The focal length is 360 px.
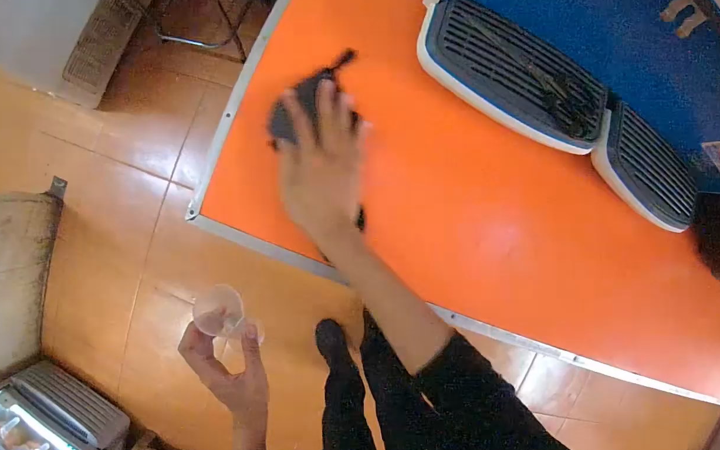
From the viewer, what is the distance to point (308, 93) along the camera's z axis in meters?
0.40

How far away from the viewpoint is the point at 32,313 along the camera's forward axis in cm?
100.1

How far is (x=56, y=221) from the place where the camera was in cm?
109.7

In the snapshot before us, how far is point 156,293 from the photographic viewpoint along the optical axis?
1.18 metres

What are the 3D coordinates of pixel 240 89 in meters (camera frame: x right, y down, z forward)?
(-0.144, -0.169, 0.405)

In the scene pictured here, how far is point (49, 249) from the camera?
106.8cm

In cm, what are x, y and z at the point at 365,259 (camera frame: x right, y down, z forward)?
(0.6, 3.6, 37.6)

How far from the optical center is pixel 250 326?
1.226 feet

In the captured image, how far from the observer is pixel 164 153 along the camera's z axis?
116.6cm

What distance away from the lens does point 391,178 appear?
41.9cm

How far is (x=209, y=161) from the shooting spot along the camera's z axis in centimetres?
40.7
